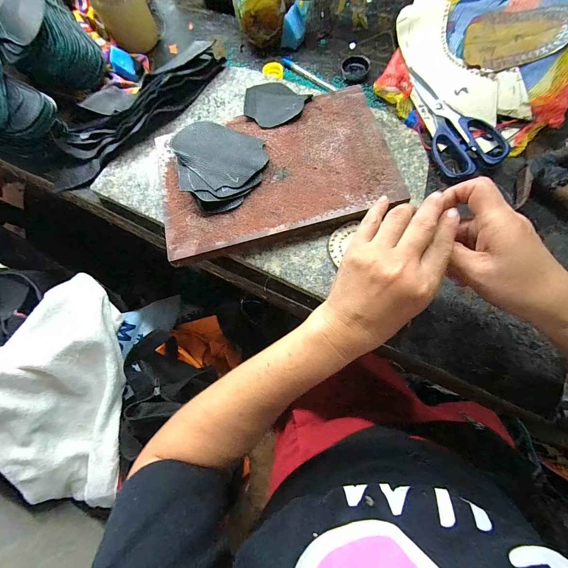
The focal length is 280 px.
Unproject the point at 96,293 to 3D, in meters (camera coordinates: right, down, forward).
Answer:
(-0.317, 0.017, 0.482)

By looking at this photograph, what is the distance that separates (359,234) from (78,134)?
17.64 inches

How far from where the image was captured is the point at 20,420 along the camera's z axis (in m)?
0.42

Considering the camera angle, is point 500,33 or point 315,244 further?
point 500,33

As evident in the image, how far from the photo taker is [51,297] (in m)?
0.46

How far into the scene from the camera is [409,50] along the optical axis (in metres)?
0.43

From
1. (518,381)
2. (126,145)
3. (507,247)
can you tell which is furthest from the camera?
(126,145)

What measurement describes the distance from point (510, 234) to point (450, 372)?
158 mm

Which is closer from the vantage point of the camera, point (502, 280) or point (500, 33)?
point (502, 280)

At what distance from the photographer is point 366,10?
18.95 inches

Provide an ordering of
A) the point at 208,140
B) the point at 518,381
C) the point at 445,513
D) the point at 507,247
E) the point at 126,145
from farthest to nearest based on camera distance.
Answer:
1. the point at 126,145
2. the point at 208,140
3. the point at 518,381
4. the point at 445,513
5. the point at 507,247

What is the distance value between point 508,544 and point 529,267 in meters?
0.20

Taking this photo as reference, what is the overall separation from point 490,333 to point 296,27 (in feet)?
1.67

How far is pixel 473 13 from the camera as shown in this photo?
390 millimetres

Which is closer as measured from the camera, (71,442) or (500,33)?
(500,33)

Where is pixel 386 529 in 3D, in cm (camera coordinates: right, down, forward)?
(8.0, 19.2, 21.6)

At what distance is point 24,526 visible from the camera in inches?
17.43

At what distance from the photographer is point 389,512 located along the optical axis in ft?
0.75

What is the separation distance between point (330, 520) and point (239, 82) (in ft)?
1.75

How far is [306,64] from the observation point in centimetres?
45.1

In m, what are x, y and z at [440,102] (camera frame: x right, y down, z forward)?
(0.213, -0.246, 0.385)

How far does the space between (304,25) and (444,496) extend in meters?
0.63

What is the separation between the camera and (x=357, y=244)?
9.09 inches
